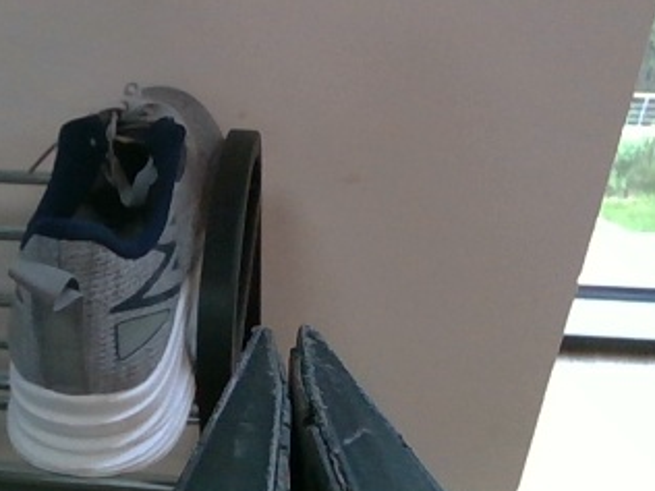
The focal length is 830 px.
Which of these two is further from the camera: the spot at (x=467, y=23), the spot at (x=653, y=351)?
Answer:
spot at (x=653, y=351)
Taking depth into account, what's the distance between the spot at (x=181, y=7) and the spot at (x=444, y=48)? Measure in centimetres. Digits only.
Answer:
16.4
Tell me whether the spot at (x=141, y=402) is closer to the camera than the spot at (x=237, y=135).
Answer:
yes
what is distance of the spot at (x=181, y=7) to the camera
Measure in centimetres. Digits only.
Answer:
48.4
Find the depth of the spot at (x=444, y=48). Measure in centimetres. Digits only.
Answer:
51.3
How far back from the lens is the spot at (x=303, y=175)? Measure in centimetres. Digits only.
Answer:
56.0
